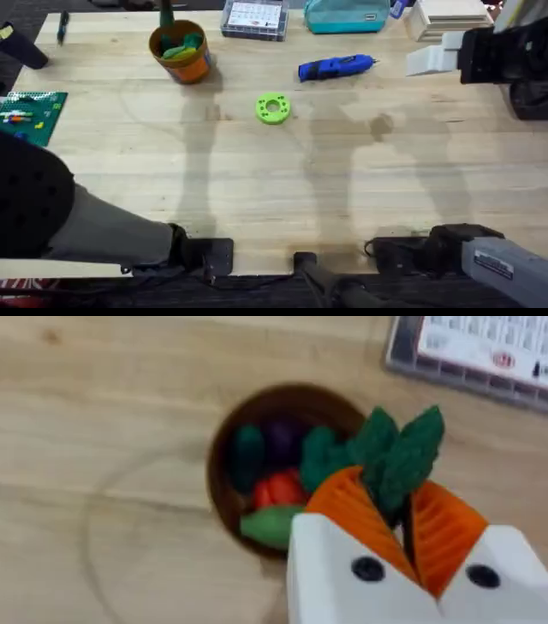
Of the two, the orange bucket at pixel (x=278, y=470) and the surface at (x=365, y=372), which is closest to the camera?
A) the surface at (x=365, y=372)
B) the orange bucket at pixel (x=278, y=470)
B
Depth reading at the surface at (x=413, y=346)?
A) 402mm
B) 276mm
A
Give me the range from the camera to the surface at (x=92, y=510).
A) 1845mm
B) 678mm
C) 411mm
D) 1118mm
C
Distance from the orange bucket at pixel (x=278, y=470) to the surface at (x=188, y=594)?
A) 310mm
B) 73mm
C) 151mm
C
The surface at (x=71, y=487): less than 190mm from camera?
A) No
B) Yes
A
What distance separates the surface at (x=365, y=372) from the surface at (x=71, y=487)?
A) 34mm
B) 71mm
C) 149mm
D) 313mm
D
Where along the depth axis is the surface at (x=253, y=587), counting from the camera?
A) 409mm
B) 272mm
A
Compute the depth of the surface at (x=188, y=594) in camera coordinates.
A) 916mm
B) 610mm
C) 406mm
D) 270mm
C
